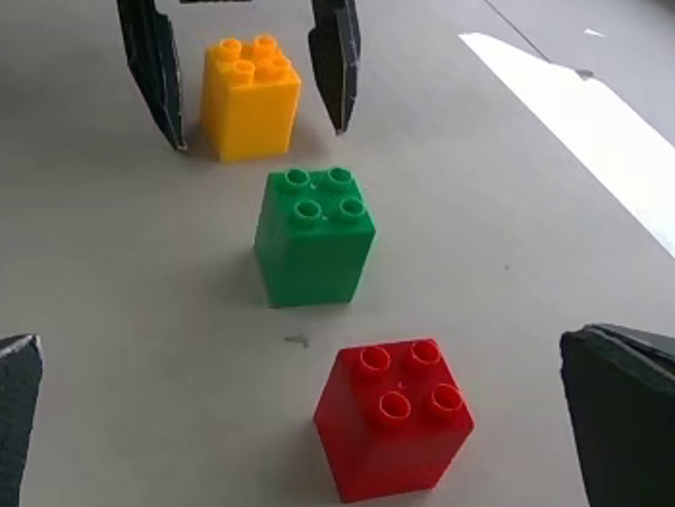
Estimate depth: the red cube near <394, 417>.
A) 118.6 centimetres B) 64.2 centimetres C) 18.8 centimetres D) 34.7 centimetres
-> C)
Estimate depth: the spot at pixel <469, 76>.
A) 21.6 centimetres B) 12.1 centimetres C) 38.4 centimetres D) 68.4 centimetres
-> C)
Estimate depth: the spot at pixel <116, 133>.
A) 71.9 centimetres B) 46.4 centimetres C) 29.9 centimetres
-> C)
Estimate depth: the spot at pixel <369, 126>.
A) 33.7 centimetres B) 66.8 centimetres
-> A)
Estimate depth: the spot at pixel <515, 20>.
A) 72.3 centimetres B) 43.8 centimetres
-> B)
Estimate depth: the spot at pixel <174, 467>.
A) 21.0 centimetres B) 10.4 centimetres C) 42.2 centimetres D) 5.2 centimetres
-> A)
